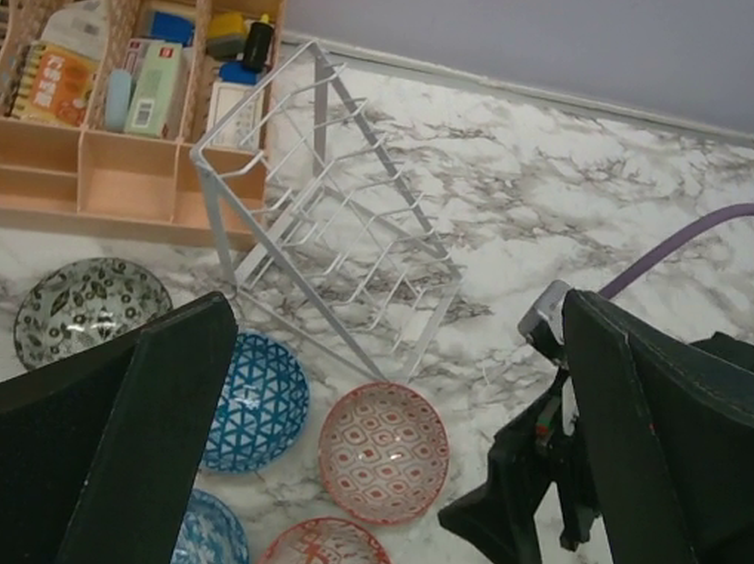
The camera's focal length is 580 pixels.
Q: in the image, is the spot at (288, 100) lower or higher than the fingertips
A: higher
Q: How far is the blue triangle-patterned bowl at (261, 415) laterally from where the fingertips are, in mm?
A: left: 141 millimeters
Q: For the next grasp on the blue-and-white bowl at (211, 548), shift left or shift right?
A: left
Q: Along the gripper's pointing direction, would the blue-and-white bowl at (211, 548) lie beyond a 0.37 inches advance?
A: yes
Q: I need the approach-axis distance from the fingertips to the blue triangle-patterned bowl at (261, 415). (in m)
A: about 0.127 meters
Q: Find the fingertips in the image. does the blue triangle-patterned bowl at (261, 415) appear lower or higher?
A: lower
